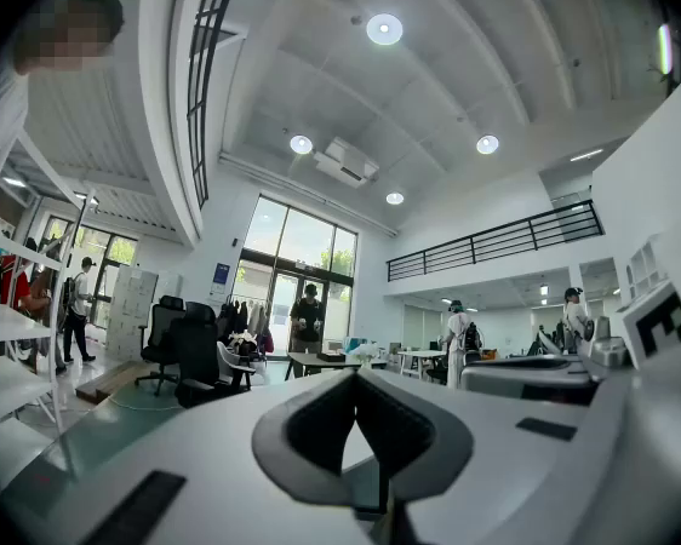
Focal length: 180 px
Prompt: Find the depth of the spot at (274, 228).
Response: 4.95 m

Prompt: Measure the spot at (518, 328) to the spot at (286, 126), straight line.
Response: 8.79 m

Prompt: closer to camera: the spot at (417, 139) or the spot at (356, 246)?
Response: the spot at (417, 139)

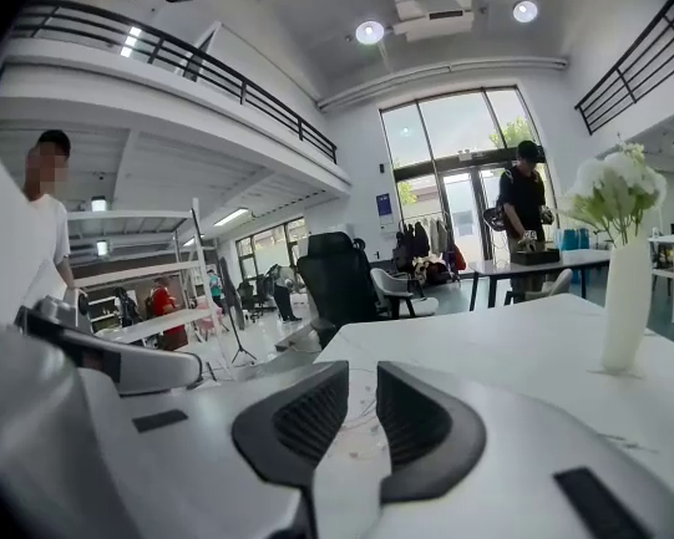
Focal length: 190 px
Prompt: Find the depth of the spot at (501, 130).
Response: 2.55 m

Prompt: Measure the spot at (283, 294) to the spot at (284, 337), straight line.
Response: 0.97 m

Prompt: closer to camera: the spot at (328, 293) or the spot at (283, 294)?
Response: the spot at (328, 293)

